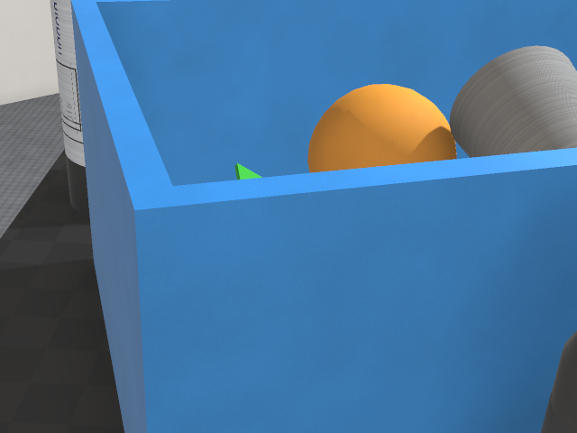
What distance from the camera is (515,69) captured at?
0.362 meters

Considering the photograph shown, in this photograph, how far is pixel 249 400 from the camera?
249 millimetres

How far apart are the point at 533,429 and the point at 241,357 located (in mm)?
134

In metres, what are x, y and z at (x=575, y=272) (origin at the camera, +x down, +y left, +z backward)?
(0.020, -0.101, -0.268)

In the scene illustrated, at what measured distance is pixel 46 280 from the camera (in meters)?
0.480

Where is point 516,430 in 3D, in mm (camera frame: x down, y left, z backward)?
(84, -89, -299)

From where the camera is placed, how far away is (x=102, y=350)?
1.379ft

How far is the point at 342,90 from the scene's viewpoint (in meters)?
0.485

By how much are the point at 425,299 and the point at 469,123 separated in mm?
148

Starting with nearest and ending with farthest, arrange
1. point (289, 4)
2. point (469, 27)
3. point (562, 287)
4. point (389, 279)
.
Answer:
1. point (389, 279)
2. point (562, 287)
3. point (289, 4)
4. point (469, 27)

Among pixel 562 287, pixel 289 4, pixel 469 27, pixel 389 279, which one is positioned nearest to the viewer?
pixel 389 279

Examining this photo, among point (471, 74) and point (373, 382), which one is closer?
point (373, 382)

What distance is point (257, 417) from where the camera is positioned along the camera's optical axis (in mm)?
253

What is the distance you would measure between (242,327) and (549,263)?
0.108 meters

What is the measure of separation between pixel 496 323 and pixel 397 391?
0.042 m

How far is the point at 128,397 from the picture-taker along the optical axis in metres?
0.311

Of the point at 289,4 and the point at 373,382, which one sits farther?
the point at 289,4

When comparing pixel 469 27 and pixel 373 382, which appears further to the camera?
pixel 469 27

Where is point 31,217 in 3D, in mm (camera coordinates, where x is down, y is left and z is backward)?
(1, 185, -550)

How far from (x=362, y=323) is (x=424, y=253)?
0.030 meters

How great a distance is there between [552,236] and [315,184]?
0.290ft

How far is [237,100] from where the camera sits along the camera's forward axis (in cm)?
46.7

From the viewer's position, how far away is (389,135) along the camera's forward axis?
1.230 feet
